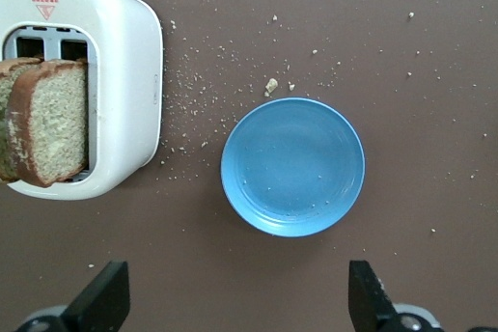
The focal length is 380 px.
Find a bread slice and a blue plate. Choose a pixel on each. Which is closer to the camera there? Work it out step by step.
Bread slice: at (46, 106), depth ≈ 30.7 cm
Blue plate: at (293, 164), depth ≈ 53.0 cm
Comparison: 30.7 < 53.0
Closer: bread slice
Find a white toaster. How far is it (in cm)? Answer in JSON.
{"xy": [53, 14], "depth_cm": 34.1}
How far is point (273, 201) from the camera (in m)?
0.54
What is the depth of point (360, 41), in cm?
50.8
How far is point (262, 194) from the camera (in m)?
0.54
